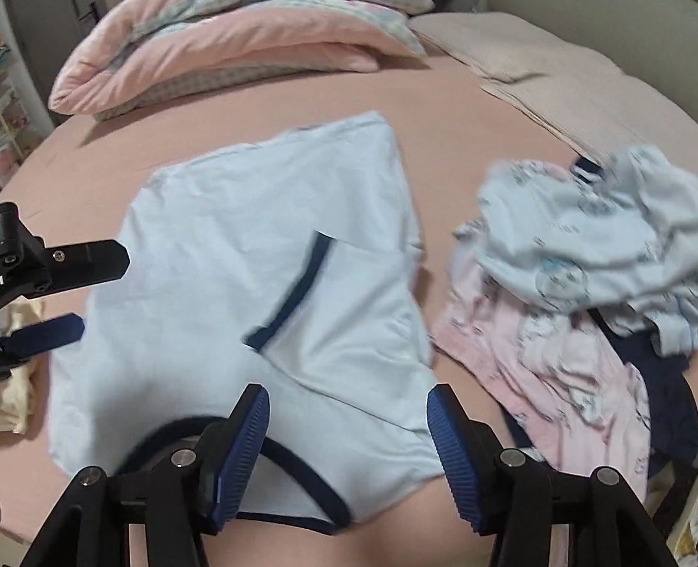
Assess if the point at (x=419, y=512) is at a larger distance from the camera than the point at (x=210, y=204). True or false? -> false
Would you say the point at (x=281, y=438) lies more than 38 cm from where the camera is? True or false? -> false
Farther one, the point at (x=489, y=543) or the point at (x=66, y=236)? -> the point at (x=66, y=236)
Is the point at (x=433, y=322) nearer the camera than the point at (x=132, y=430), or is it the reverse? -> the point at (x=132, y=430)
